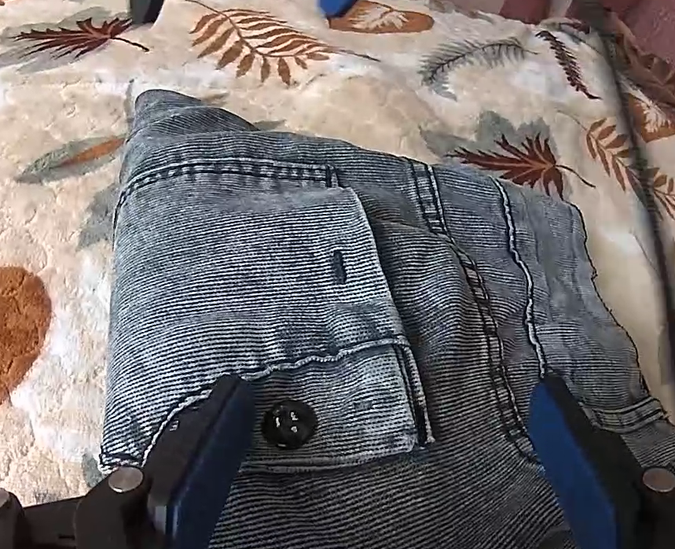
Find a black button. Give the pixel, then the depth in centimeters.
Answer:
[290,424], 12.5 centimeters

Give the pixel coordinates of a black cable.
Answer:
[650, 206]

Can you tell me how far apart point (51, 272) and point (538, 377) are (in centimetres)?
21.2

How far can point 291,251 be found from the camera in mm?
157

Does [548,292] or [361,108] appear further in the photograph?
[361,108]

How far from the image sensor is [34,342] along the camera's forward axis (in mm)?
169

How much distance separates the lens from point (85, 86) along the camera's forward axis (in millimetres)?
287

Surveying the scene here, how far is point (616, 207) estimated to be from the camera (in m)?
0.335

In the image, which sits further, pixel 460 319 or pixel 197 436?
pixel 460 319

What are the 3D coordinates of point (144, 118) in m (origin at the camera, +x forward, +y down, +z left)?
(0.199, -0.069, 0.089)

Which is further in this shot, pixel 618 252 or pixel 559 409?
pixel 618 252

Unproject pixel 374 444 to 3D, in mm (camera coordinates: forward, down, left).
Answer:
(125, 46, -9)

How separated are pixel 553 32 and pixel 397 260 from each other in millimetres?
690

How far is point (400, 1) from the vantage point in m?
0.554

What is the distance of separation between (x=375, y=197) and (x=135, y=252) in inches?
3.69

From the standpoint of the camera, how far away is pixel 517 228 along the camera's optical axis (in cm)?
21.4

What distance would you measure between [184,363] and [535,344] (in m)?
0.130

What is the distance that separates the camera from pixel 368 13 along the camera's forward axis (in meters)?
0.488

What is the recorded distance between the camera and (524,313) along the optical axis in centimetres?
18.4
